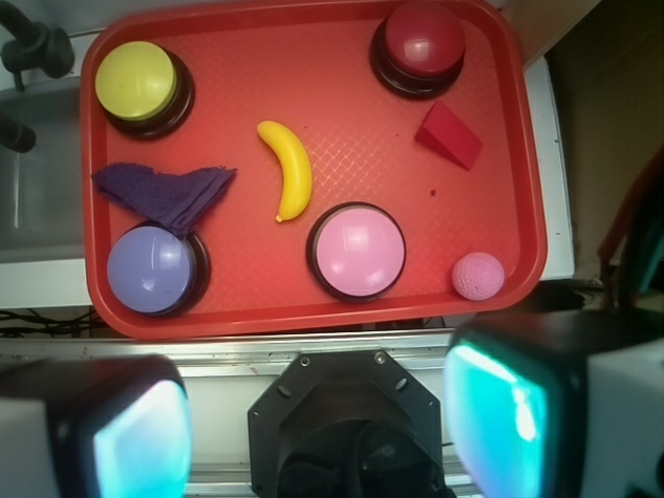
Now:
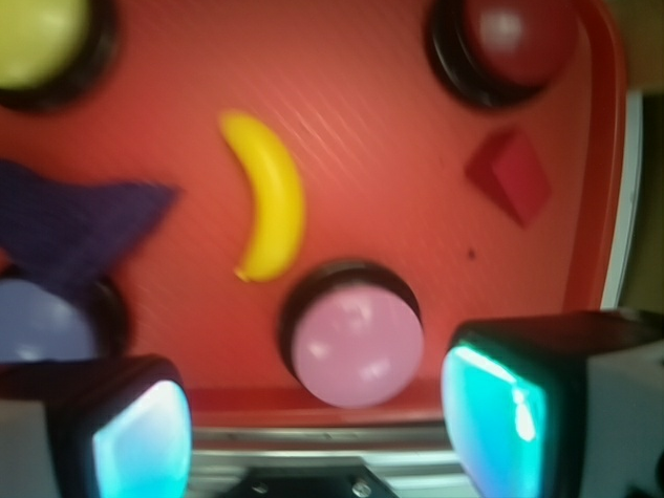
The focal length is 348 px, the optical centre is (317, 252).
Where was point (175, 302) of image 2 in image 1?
[238, 244]
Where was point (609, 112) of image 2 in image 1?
[512, 84]
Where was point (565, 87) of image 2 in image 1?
[477, 76]
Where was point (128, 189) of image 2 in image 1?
[207, 172]
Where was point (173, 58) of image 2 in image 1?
[227, 99]
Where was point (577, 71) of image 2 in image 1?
[484, 65]
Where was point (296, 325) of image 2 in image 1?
[316, 240]
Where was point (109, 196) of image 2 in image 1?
[196, 177]
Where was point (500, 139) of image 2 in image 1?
[432, 113]
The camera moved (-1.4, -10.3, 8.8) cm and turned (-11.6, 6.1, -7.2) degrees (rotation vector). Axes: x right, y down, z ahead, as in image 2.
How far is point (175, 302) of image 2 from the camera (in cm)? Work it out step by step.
In image 1: (238, 244)
Lens distortion: small
Without the rotation = (238, 244) rotated by (11.6, -6.1, 7.2) degrees = (201, 158)
Parallax in y = 158 - 302 = -144 px
Pixels from centre = 158 - 252 = -94 px
Depth = (focal length × move down - pixels from centre × move ahead) / parallax = (348 × (-10.3) - (-94) × 8.8) / (-144) = (-3584.4 - (-827.2)) / (-144) = -2757.2 / (-144) = 19.1 cm
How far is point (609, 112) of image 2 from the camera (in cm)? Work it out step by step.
In image 1: (512, 84)
Lens distortion: too large to triangulate
Depth by eye ≈ 19.7 cm
